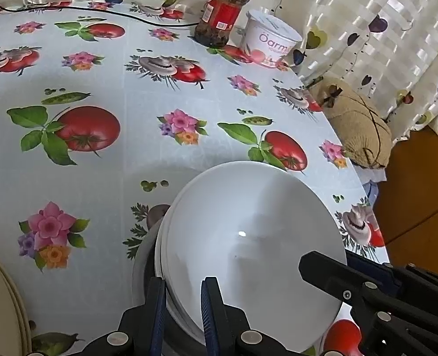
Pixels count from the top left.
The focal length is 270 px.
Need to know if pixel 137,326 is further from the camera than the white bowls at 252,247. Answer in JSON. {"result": false}
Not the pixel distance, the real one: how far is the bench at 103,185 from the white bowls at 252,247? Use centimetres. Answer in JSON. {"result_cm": 13.7}
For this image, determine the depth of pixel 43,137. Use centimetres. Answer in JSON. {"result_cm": 22.4}
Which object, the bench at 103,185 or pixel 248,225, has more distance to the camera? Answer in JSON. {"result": "bench at 103,185"}
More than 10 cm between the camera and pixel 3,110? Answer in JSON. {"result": true}
